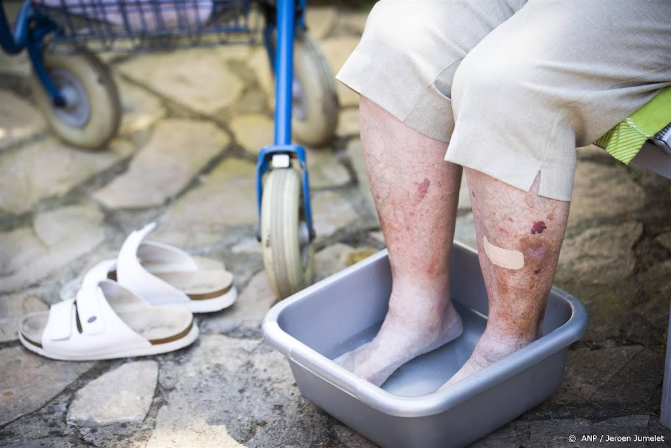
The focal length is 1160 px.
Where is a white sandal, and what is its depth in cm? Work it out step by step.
Location: (106, 325)
Edges: (19, 326), (194, 323)
Size in pixels = sqrt((194 - 19)**2 + (326 - 323)**2) = 175 px
Real size ~ 24.9 cm
Distance = focal length * real size / size in pixels = 1160 * 24.9 / 175 = 165.1 cm
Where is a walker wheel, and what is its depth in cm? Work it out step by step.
Location: (285, 233)
Edges: (281, 168), (290, 294)
Size in pixels = sqrt((290 - 281)**2 + (294 - 168)**2) = 126 px
Real size ~ 18.3 cm
Distance = focal length * real size / size in pixels = 1160 * 18.3 / 126 = 168.5 cm
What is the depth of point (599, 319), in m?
1.66
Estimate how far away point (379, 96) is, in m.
1.44
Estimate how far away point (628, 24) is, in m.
1.31
